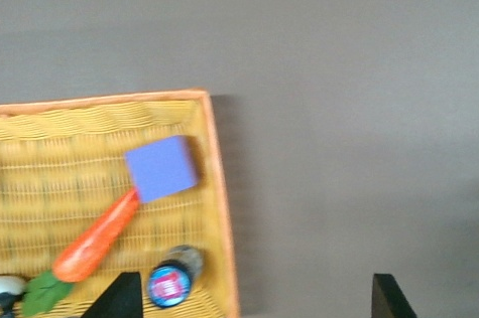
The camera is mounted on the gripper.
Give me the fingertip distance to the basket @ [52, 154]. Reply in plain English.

Measured from the fingertips, the basket @ [52, 154] is 0.431 m away.

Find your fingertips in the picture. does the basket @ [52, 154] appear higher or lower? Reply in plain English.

In the picture, the basket @ [52, 154] appears higher than the fingertips.

